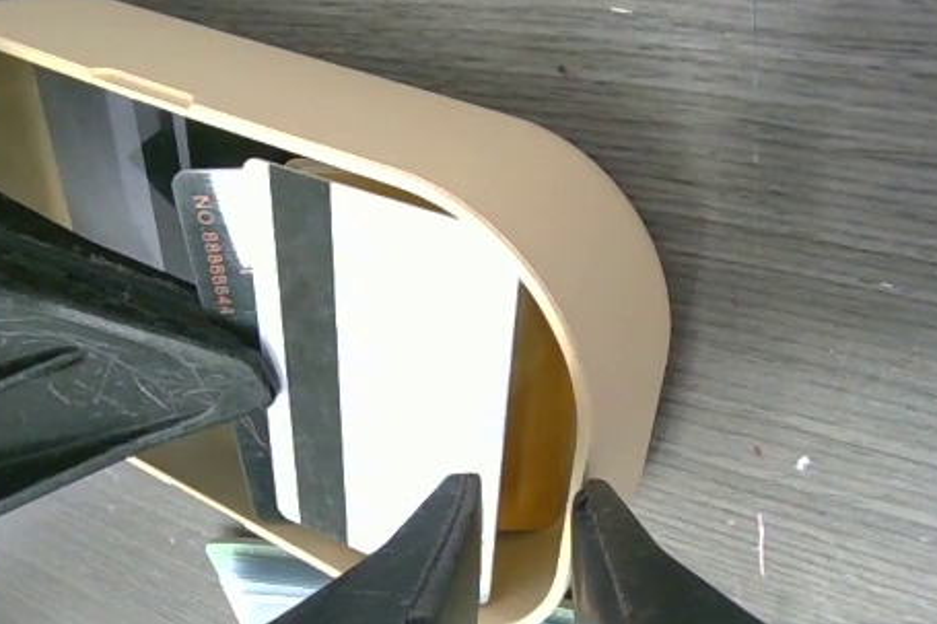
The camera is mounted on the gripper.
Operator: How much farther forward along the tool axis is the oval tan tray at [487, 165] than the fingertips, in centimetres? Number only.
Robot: 3.7
